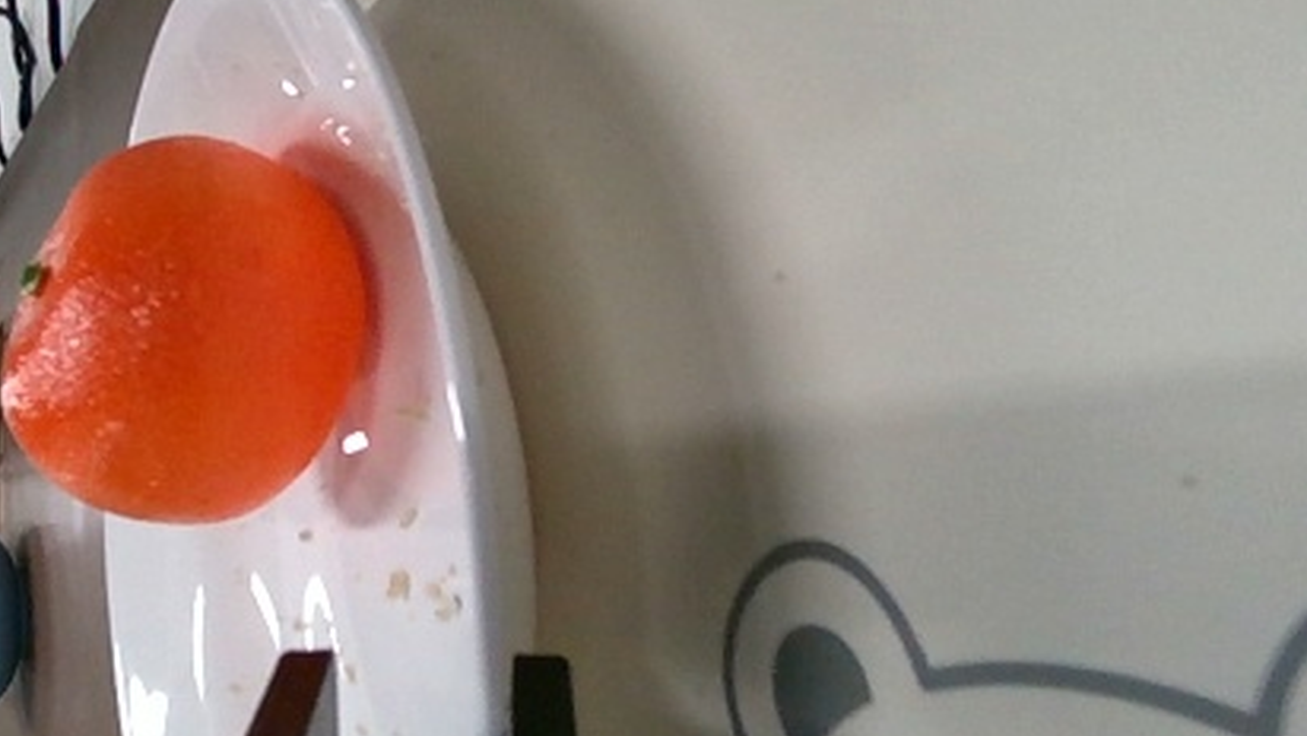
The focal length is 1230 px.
teleop here, will the orange @ x=185, y=328 fit between the pads at 1in open?
a: Yes
b: No
b
